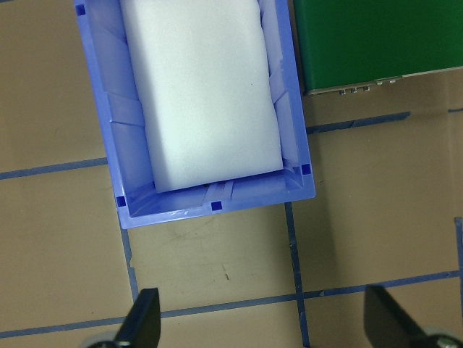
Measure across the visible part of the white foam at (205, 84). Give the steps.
True span: about 17.6 cm
Edges: (138, 96), (267, 73)
Span in the image = sqrt((267 - 138)^2 + (96 - 73)^2) = 131 px
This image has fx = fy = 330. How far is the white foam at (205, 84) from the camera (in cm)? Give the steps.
Depth = focal length * true span / span in the image = 330 * 17.6 / 131 = 44.3 cm
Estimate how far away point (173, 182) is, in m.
0.468
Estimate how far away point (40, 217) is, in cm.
51.3
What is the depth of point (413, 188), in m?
0.495
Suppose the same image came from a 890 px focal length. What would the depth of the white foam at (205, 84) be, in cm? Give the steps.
Depth = focal length * true span / span in the image = 890 * 17.6 / 131 = 119.6 cm
